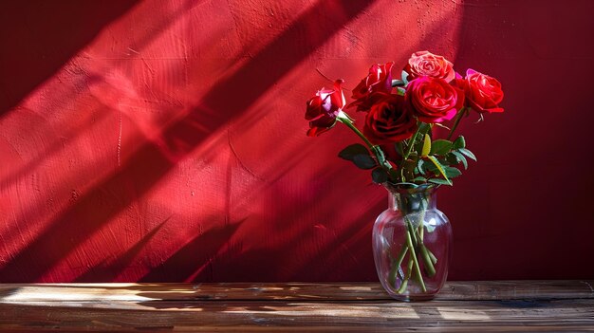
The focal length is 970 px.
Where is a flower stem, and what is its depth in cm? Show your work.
Location: (416, 262)
Edge pixels: (407, 231), (424, 291)
Size in pixels = sqrt((424 - 407)**2 + (291 - 231)**2) = 62 px
Actual size ~ 11.4 cm
Depth = focal length * actual size / size in pixels = 970 * 11.4 / 62 = 178.4 cm
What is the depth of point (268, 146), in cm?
195.9
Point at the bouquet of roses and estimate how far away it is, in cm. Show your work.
Location: (410, 156)
Edge pixels: (408, 298), (414, 53)
Size in pixels = sqrt((414 - 408)**2 + (298 - 53)**2) = 245 px
Actual size ~ 43.5 cm
Depth = focal length * actual size / size in pixels = 970 * 43.5 / 245 = 172.2 cm
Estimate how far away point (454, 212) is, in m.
1.96
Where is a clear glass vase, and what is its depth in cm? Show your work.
Location: (412, 244)
Edge pixels: (412, 188), (412, 300)
Size in pixels = 300 - 188 = 112 px
Actual size ~ 20.5 cm
Depth = focal length * actual size / size in pixels = 970 * 20.5 / 112 = 177.5 cm
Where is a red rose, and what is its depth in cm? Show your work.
Location: (324, 109)
Edge pixels: (308, 136), (342, 80)
Size in pixels = sqrt((342 - 308)**2 + (136 - 80)**2) = 66 px
Actual size ~ 11.4 cm
Depth = focal length * actual size / size in pixels = 970 * 11.4 / 66 = 167.5 cm
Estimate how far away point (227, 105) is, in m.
1.95
